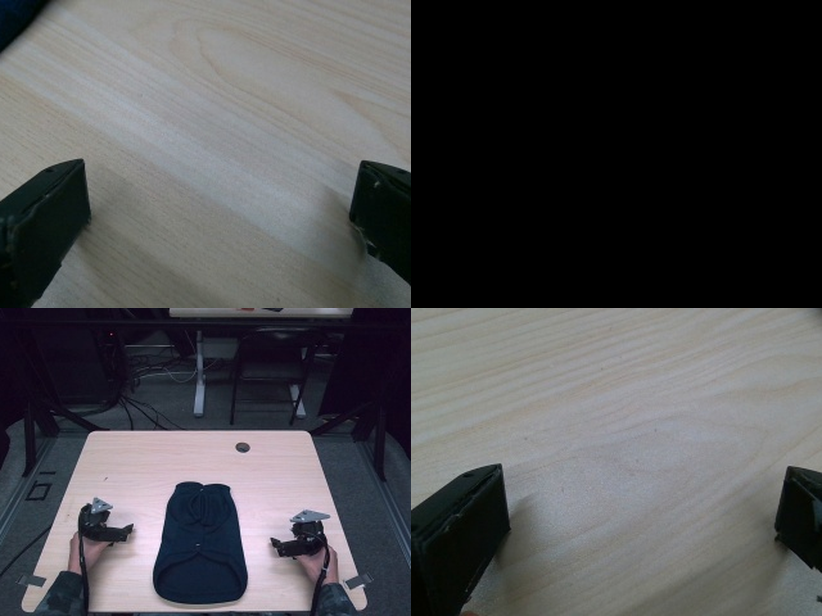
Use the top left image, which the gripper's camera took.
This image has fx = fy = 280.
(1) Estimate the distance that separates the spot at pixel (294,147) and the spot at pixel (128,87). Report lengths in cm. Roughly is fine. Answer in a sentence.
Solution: The actual distance between the spot at pixel (294,147) and the spot at pixel (128,87) is close to 7 cm.
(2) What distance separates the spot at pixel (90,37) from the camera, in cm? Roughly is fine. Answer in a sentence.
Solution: The spot at pixel (90,37) has a depth from the camera of 13 cm.
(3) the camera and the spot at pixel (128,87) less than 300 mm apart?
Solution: Yes
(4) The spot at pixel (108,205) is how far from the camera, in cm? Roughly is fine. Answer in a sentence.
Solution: The z-distance from the camera to the spot at pixel (108,205) is 10 cm.
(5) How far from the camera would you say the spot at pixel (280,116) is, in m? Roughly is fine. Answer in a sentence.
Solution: From where the picture was taken, the spot at pixel (280,116) is about 0.12 m away.
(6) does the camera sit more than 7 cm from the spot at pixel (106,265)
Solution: Yes
